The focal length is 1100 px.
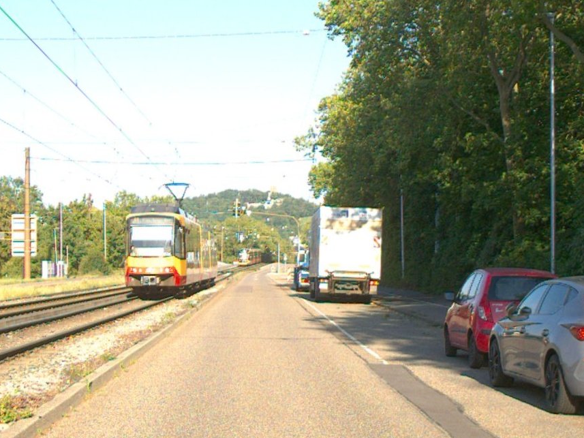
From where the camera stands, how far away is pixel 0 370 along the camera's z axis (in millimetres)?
14687

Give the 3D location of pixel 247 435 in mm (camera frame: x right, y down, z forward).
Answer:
(-392, 1838, 9745)

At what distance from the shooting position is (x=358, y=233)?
149 ft

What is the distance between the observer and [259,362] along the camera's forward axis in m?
17.2

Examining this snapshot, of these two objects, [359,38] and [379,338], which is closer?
[379,338]

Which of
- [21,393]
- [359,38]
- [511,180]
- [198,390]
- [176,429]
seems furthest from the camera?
[359,38]

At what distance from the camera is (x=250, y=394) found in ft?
42.6

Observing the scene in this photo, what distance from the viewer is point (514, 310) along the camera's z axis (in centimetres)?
1400

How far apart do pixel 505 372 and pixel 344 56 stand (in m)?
41.8

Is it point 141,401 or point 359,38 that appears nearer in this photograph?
point 141,401

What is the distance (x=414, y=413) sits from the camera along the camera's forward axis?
11.5 m

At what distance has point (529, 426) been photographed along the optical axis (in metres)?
10.9

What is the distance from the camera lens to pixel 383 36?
47.7m

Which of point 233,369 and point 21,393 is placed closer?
point 21,393

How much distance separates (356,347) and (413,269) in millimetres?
43661

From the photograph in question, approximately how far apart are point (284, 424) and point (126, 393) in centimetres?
289

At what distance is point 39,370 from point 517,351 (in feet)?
20.5

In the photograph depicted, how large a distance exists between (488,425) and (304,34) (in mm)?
24504

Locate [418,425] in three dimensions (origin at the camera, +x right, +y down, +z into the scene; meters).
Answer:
(1.22, 1.90, 10.65)

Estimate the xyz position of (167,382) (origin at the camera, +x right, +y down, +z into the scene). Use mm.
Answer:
(-1596, 2000, 13986)

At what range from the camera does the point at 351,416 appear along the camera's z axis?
1110cm

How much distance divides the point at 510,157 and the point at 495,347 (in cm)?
2611

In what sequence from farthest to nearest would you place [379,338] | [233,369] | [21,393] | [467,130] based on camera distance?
1. [467,130]
2. [379,338]
3. [233,369]
4. [21,393]
